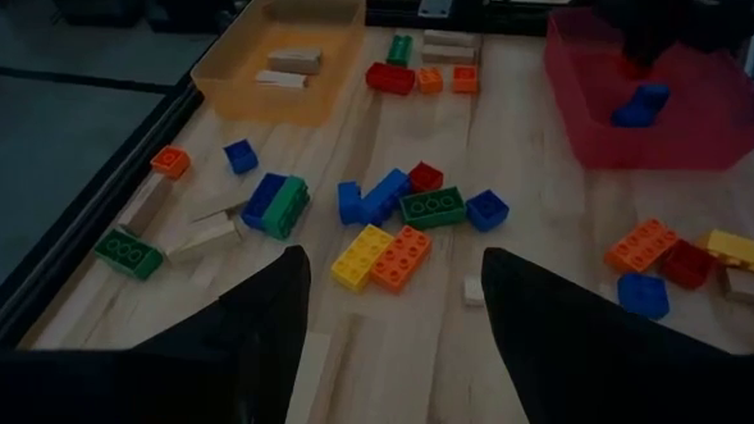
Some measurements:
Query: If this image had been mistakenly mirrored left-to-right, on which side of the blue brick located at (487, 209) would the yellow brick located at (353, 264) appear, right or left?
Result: right
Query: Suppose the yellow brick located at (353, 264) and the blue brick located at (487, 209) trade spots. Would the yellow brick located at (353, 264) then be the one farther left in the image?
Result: no
